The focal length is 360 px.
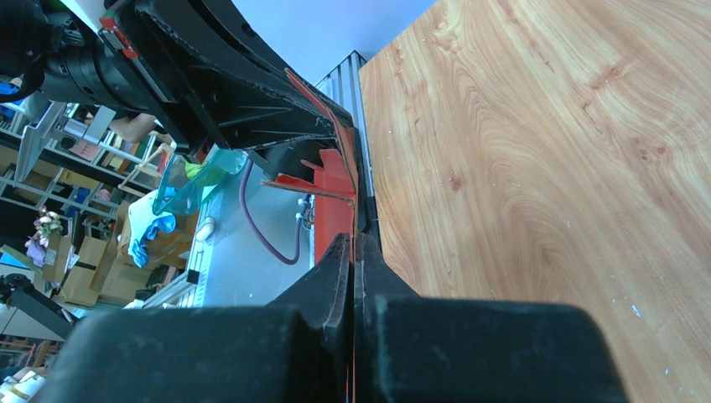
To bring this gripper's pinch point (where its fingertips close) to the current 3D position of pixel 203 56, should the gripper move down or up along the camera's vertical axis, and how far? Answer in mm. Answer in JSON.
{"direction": "up", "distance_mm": 89}

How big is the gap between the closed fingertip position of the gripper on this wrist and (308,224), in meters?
0.419

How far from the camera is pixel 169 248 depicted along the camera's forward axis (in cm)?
267.5

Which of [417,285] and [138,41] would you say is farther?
[417,285]

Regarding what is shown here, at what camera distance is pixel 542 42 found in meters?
0.395

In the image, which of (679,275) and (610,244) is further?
(610,244)

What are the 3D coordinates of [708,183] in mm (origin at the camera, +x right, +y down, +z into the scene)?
(248, -11, 248)

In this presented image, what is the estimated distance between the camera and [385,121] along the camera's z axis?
1.799 feet

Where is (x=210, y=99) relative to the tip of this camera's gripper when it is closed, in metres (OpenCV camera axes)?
(-0.076, -0.076, 0.060)

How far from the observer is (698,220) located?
0.799ft

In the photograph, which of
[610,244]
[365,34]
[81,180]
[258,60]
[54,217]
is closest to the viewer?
[258,60]

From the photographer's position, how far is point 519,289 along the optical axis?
30.9cm

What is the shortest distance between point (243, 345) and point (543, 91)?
41.6cm

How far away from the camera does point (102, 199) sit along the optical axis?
4.113m

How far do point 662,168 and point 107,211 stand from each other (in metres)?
4.903

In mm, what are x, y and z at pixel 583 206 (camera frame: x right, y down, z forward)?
(194, 6, 299)

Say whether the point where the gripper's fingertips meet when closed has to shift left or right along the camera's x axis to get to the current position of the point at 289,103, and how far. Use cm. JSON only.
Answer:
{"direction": "left", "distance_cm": 3.1}

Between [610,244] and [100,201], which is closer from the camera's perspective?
[610,244]

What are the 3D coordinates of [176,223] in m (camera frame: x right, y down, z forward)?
(-1.207, 0.167, 2.468)

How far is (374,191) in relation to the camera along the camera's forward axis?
501mm

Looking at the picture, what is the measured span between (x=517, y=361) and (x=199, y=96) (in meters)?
0.210

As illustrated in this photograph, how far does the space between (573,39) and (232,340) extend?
45.2cm

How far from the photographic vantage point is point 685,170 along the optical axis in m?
0.260

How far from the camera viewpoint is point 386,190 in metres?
0.482

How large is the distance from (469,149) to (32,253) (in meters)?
4.081

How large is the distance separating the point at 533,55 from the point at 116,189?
15.646ft

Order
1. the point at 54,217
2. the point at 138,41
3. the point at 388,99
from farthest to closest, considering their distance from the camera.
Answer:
the point at 54,217 → the point at 388,99 → the point at 138,41
